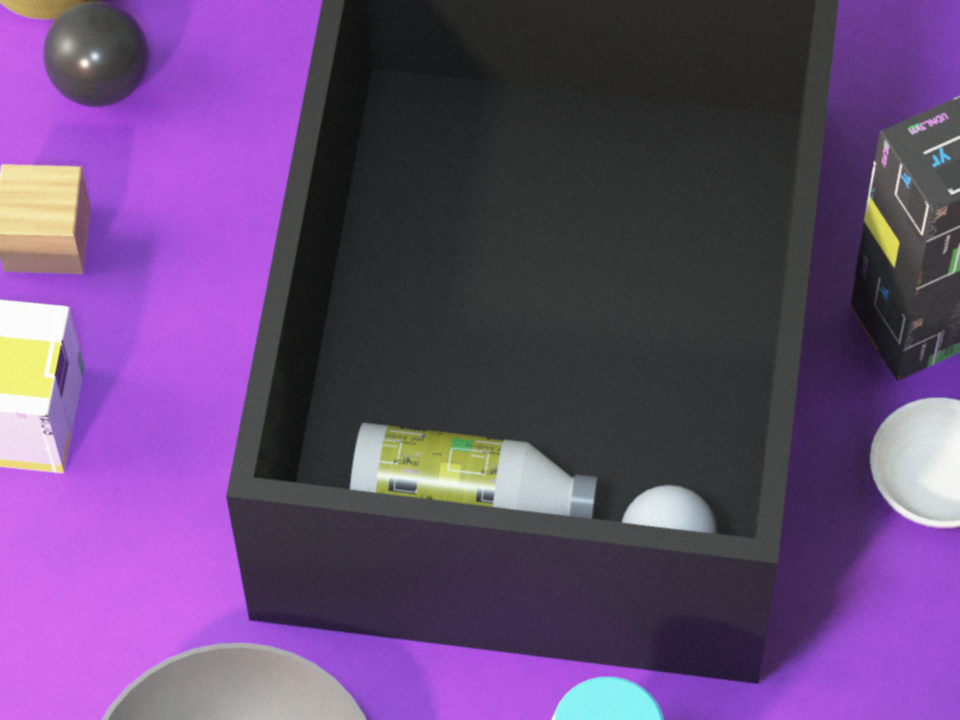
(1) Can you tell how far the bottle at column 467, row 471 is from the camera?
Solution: Approximately 1.94 m.
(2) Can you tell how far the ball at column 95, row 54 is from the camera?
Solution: Approximately 2.08 m.
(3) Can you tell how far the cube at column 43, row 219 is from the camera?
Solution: Approximately 2.04 m.
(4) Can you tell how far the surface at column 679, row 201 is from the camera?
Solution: Approximately 2.09 m.
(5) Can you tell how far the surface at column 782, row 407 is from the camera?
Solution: Approximately 1.84 m.
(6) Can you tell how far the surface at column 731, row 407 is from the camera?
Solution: Approximately 2.02 m.
